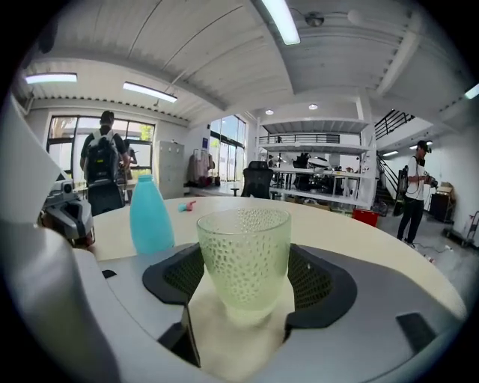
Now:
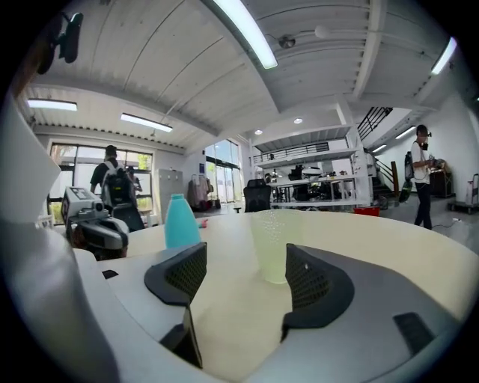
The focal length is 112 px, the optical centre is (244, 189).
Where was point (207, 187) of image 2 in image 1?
[208, 163]
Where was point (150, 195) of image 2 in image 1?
[150, 167]
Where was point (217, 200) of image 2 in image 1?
[217, 178]
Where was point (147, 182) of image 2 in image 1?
[147, 153]
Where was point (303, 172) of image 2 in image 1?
[309, 161]
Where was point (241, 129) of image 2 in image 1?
[251, 106]
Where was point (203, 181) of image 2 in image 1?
[205, 156]
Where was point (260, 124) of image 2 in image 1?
[272, 104]
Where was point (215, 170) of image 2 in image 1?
[218, 147]
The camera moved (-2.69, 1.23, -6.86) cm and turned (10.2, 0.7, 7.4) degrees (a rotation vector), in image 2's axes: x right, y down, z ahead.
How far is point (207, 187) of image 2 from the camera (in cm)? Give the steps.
Match in image 1: (208, 163)
Lens distortion: small
Corrected for the turn = (208, 163) rotated by (-10.2, -0.7, -7.4) degrees = (206, 188)
Parallax in x = 206 − 207 = -1 px, too small to triangulate
Depth by eye ≈ 491.7 cm
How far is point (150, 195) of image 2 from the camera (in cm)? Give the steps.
Match in image 1: (150, 167)
Lens distortion: too large to triangulate
Depth by eye ≈ 333.4 cm
